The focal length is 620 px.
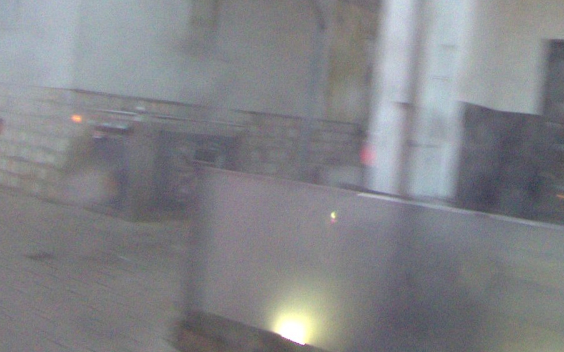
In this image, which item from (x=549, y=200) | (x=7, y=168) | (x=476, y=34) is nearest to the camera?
(x=476, y=34)

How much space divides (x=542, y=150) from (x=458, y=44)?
57.6 inches

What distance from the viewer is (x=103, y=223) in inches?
310

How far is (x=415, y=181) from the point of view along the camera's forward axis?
207 inches

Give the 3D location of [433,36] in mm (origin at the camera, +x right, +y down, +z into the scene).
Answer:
(1306, -1159, 5142)

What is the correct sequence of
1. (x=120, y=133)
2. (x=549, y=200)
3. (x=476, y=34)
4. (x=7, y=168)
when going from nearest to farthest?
(x=476, y=34) < (x=549, y=200) < (x=120, y=133) < (x=7, y=168)

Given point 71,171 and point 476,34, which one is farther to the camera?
point 71,171

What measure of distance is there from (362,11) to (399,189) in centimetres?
805

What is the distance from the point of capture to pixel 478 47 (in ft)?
16.8

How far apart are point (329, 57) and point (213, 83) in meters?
2.91

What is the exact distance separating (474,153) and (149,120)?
5.50 meters

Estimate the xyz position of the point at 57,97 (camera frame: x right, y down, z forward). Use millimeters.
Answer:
(-2953, -1030, 8733)

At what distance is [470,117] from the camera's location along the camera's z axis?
16.9 feet

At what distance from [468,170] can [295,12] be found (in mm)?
6801

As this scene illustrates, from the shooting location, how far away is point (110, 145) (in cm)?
832

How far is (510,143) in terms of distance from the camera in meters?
5.72

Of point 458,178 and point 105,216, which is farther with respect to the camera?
point 105,216

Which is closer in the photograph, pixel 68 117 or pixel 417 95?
pixel 417 95

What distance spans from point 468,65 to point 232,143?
4.69 m

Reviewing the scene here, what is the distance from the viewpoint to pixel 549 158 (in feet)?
18.2

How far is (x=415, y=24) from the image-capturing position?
17.1 ft

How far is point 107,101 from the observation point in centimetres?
879

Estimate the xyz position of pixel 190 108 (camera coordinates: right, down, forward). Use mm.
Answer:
(-1381, -1015, 9780)
